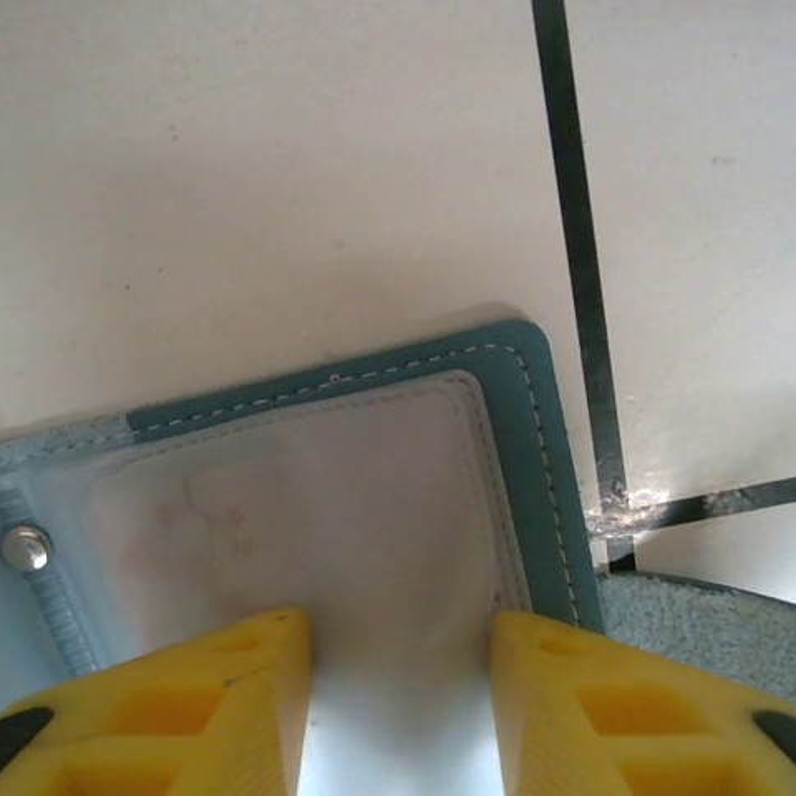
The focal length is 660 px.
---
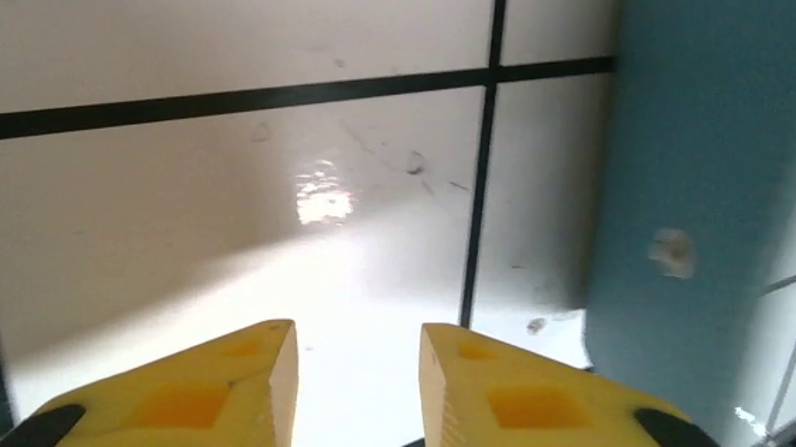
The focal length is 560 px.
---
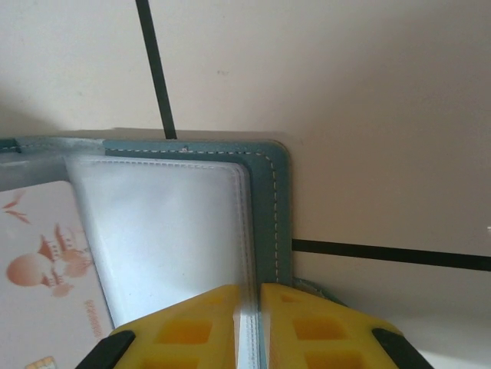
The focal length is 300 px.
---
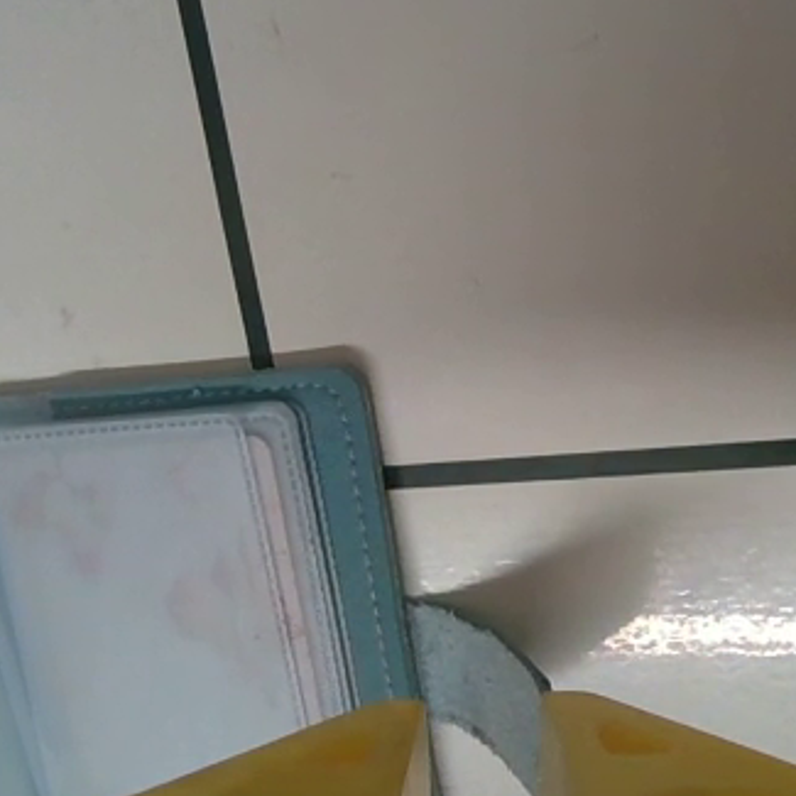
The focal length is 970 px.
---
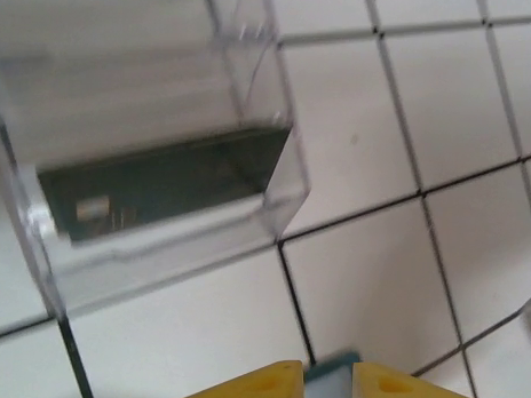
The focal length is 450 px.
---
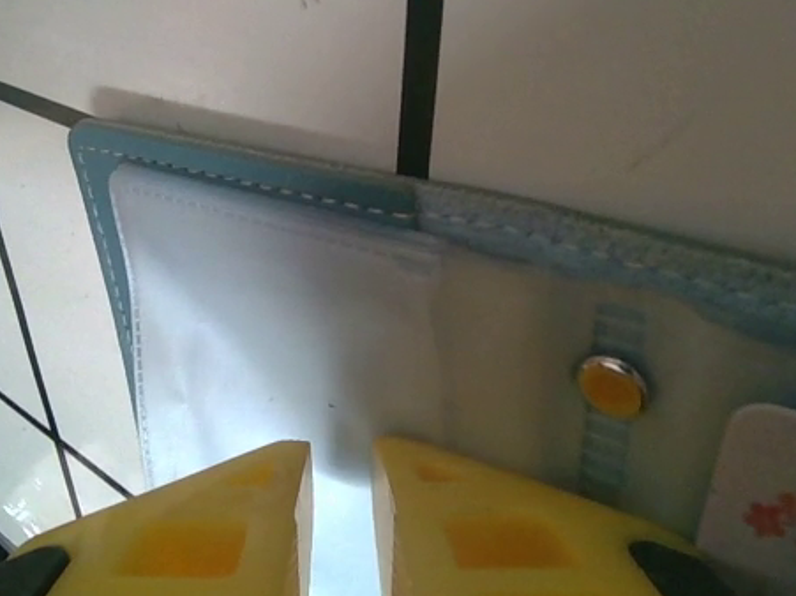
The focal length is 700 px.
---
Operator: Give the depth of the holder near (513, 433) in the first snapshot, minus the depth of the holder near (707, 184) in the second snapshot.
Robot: -0.9 in
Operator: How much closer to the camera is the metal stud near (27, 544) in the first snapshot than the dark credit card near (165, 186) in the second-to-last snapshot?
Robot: 3.0 in
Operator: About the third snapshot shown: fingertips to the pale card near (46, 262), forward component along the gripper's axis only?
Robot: 0.3 in
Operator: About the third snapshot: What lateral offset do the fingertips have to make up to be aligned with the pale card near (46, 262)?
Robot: left 2.6 in
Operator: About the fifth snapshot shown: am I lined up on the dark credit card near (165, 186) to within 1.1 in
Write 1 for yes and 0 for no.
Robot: 0
